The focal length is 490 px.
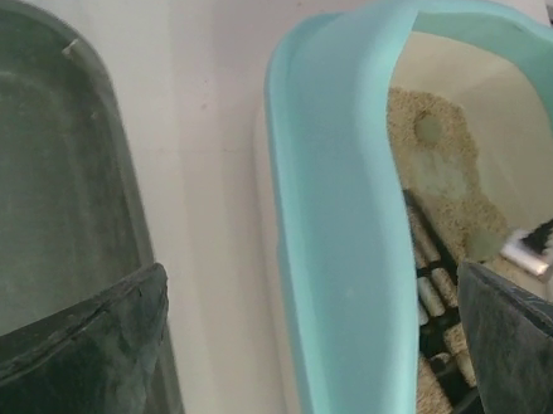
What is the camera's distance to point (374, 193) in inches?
10.66

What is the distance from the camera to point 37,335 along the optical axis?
3.79 inches

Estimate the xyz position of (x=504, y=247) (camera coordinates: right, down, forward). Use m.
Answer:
(0.165, 0.029, 0.340)

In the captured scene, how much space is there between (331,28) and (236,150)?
0.428 feet

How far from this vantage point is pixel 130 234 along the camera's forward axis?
303 millimetres

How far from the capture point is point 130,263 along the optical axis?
0.31m

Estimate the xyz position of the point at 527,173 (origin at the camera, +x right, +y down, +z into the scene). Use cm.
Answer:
(26.4, -3.6, 49.5)

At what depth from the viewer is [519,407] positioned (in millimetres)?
100

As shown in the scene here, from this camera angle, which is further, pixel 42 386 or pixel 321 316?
pixel 321 316

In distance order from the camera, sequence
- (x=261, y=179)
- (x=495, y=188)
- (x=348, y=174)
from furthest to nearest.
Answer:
(x=495, y=188) → (x=261, y=179) → (x=348, y=174)

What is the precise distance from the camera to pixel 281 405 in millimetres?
378

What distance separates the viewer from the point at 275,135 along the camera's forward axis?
1.057 feet

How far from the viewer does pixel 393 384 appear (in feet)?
0.86

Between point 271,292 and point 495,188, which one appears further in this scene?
point 495,188

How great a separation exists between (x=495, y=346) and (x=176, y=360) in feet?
0.92

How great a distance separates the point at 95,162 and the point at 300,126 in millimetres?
138

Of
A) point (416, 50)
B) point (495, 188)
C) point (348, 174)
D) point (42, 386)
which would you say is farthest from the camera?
point (495, 188)

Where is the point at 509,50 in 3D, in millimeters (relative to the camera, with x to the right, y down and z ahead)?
(213, -143, 431)

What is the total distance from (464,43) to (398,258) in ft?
0.86

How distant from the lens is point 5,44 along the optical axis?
1.037 feet

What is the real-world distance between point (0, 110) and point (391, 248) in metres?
0.27

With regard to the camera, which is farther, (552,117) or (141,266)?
(552,117)

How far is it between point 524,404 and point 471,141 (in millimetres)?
478
